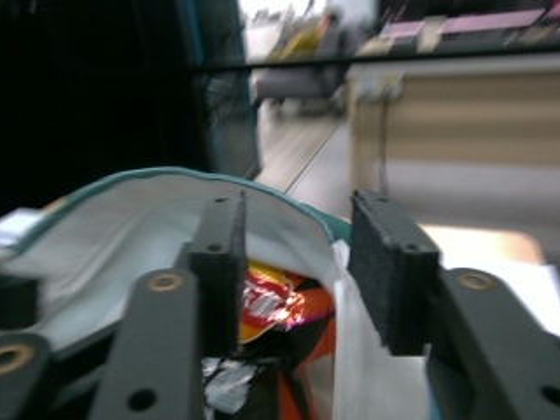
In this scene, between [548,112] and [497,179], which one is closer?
[548,112]

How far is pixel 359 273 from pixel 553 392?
53mm

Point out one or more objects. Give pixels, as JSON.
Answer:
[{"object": "packet", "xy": [280, 303]}]

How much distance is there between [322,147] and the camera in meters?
2.724

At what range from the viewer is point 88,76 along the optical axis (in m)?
1.405

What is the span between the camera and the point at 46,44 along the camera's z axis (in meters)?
1.313

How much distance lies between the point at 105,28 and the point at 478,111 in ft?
4.541

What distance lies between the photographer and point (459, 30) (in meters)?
1.428

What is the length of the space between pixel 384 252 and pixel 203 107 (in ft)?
5.329

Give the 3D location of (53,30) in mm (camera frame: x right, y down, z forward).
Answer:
(-788, -624, 1305)

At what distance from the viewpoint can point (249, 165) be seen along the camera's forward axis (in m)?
2.189

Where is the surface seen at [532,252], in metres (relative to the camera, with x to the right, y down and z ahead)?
(0.295, 0.050, 0.442)

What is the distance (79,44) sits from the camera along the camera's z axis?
1.358 meters

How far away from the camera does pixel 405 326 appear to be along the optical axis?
0.080 m

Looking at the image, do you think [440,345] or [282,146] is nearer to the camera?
[440,345]

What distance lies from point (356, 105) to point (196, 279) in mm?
1520

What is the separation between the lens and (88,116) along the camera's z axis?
57.35 inches

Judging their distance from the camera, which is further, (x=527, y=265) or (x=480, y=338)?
(x=527, y=265)
